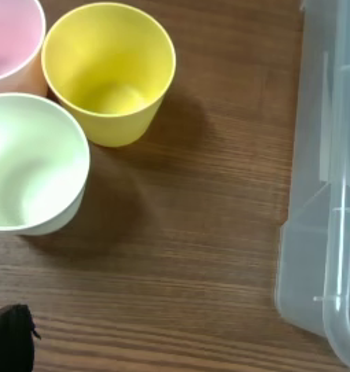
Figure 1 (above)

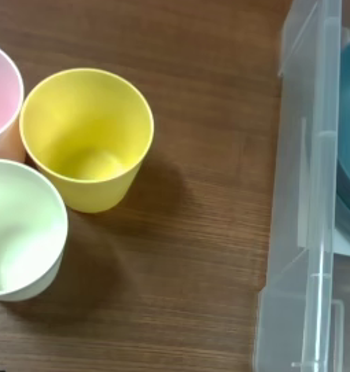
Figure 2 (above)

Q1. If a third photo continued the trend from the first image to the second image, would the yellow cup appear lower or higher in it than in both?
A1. Lower.

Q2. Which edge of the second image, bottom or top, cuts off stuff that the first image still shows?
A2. Bottom.

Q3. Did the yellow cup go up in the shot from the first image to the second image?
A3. No.

